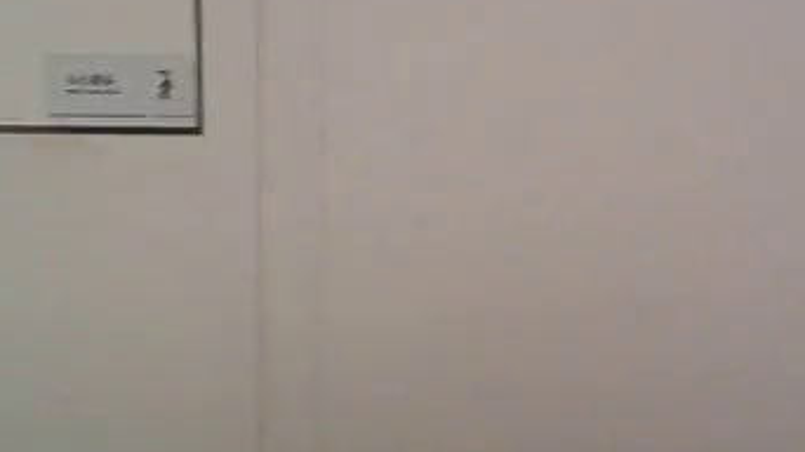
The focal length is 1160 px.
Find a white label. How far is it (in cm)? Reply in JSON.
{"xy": [88, 88], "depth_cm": 82.8}
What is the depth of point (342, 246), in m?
0.830
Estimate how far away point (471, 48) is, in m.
0.805
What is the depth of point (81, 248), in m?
0.845
